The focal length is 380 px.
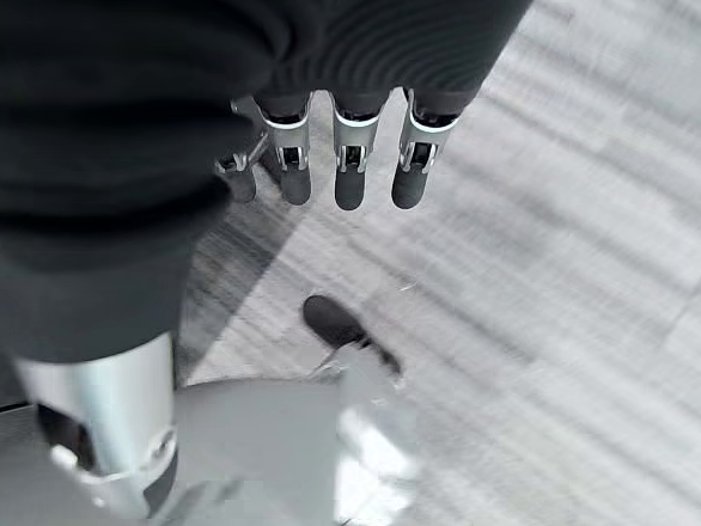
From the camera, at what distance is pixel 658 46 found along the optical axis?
2.041 feet

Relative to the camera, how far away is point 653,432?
0.532 metres

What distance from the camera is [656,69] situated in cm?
61.6

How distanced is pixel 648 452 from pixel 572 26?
25.19 inches

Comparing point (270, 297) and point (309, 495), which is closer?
point (309, 495)

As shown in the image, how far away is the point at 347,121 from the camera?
0.153 meters

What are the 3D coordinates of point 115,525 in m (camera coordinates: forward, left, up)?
(0.104, 0.072, -0.080)

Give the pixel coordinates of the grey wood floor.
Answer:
(580, 283)

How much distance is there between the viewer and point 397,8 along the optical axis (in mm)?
66

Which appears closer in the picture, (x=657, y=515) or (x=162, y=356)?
(x=162, y=356)

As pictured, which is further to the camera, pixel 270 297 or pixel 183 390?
pixel 270 297

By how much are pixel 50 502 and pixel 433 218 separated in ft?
1.836

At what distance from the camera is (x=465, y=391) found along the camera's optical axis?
55.2 centimetres

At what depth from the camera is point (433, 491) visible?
53.0 cm

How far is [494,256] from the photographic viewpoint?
1.914 ft

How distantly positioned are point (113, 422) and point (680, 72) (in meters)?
0.830

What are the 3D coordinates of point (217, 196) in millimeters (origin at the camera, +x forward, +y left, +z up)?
(63, 23, 11)

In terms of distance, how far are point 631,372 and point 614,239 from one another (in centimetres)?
19.0
